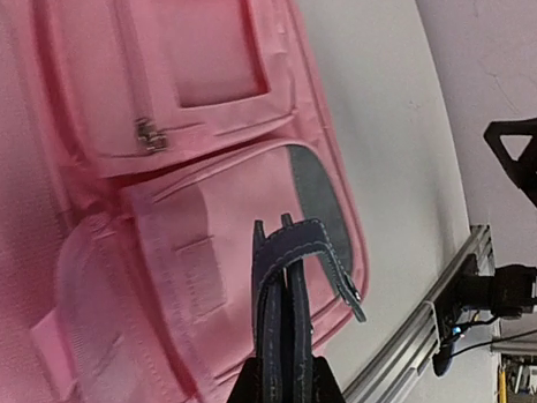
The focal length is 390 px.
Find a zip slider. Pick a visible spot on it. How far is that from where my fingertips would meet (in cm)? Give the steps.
Where the fingertips would meet: at (291, 369), depth ≈ 9.4 cm
Zip slider: at (152, 137), depth ≈ 17.4 cm
Ahead = object depth − fingertip depth = 17.4 − 9.4 = 8.0 cm
Right of the fingertips ≈ -6.4 cm
Down from the fingertips ≈ -6.7 cm
Straight-line distance = √(ahead² + right² + down²) = √(8.0² + (-6.4)² + (-6.7)²) = 12.2 cm
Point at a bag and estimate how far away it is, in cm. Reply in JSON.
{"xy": [129, 107], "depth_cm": 16.5}
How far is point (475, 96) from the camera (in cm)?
70.5
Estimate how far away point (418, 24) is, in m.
0.69
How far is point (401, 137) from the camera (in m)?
0.57
